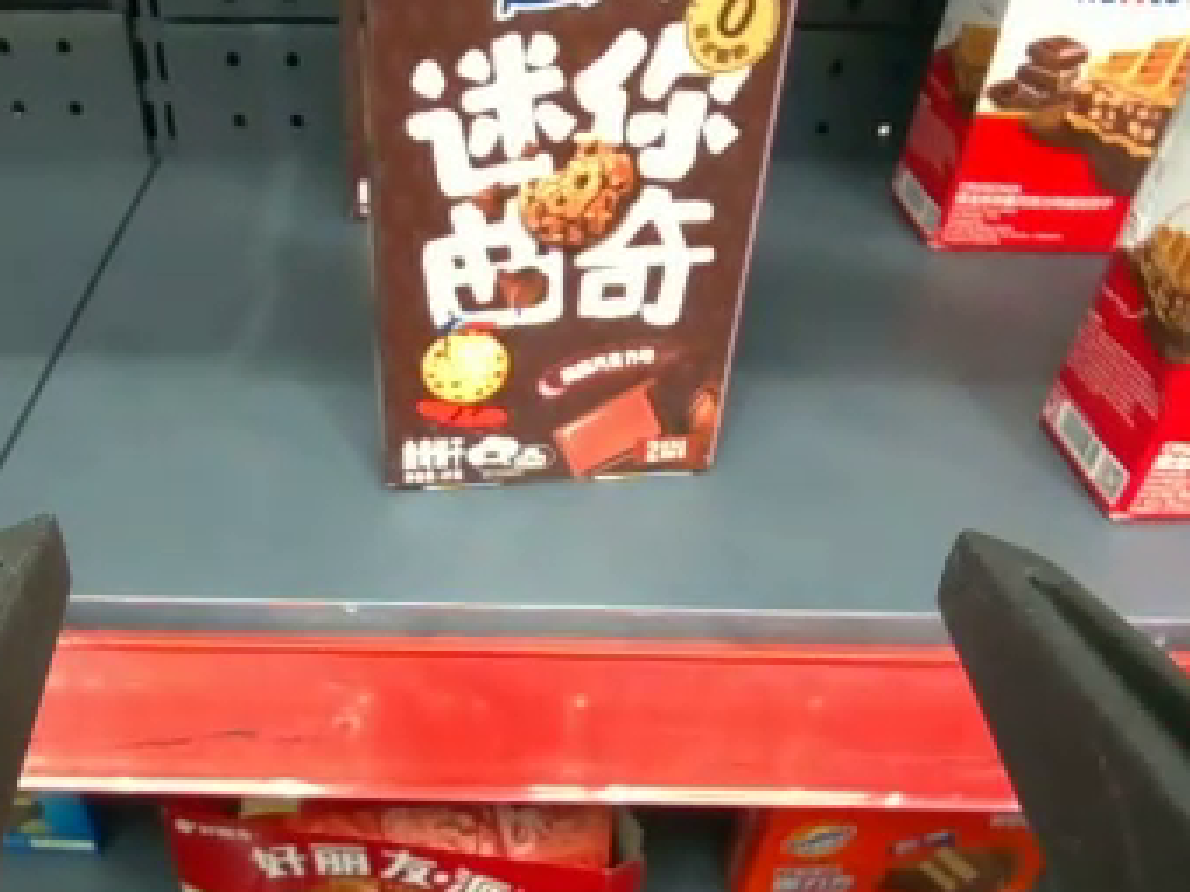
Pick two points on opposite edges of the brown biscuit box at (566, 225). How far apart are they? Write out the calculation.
Real span ≈ 8.8 cm
Edge pixels: (372, 225), (750, 225)
Span in pixels = 750 − 372 = 378 px
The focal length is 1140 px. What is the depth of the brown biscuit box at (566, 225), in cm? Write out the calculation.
Depth = focal length × real span / span in pixels = 1140 × 8.8 / 378 = 26.5 cm
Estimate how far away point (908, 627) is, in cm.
26.9
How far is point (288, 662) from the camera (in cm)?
26.6
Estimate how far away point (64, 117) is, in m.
0.461
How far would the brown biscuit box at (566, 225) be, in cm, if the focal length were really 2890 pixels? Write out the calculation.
Depth = focal length × real span / span in pixels = 2890 × 8.8 / 378 = 67.3 cm
